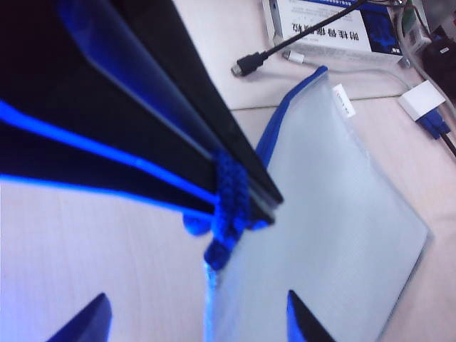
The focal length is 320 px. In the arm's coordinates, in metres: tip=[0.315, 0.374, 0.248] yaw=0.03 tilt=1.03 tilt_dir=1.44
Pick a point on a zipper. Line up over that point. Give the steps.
Zipper: at (276, 122)
Going straight down, the gripper lands at: (157, 317)
Gap right in the picture: about 0.109 m
Gap up in the picture: about 0.208 m
Picture right, in the arm's axes = (cos(yaw), sin(yaw)) = (cos(0.03), sin(0.03)) = (1.000, 0.030)
Picture up, in the arm's axes = (-sin(yaw), cos(yaw)) = (-0.030, 1.000)
Move = gap right * picture right + gap up * picture up = 0.109 * (1.000, 0.030) + 0.208 * (-0.030, 1.000) = (0.103, 0.211) m
New position = tip + move = (0.315, 0.374) + (0.103, 0.211) = (0.418, 0.585) m
Length of the move = sqrt(0.103^2 + 0.211^2) = 0.235 m
Lined up before the move (within 0.02 m)? 0.235 >= 0.02, so no
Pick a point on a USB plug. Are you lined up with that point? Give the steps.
USB plug: at (246, 65)
Going straight down, the gripper lands at: (157, 317)
Gap right in the picture: about 0.069 m
Gap up in the picture: about 0.277 m
Picture right, in the arm's axes = (cos(yaw), sin(yaw)) = (cos(0.03), sin(0.03)) = (1.000, 0.030)
Picture up, in the arm's axes = (-sin(yaw), cos(yaw)) = (-0.030, 1.000)
Move = gap right * picture right + gap up * picture up = 0.069 * (1.000, 0.030) + 0.277 * (-0.030, 1.000) = (0.061, 0.279) m
New position = tip + move = (0.315, 0.374) + (0.061, 0.279) = (0.376, 0.653) m
Length of the move = sqrt(0.061^2 + 0.279^2) = 0.286 m
Lined up (within 0.02 m)? 0.286 >= 0.02, so no
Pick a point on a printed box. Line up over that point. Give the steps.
Printed box: at (321, 31)
Going straight down, the gripper lands at: (157, 317)
Gap right in the picture: about 0.169 m
Gap up in the picture: about 0.348 m
Picture right, in the arm's axes = (cos(yaw), sin(yaw)) = (cos(0.03), sin(0.03)) = (1.000, 0.030)
Picture up, in the arm's axes = (-sin(yaw), cos(yaw)) = (-0.030, 1.000)
Move = gap right * picture right + gap up * picture up = 0.169 * (1.000, 0.030) + 0.348 * (-0.030, 1.000) = (0.159, 0.353) m
New position = tip + move = (0.315, 0.374) + (0.159, 0.353) = (0.474, 0.727) m
Length of the move = sqrt(0.159^2 + 0.353^2) = 0.387 m
Lined up before the move (within 0.02 m)? 0.387 >= 0.02, so no
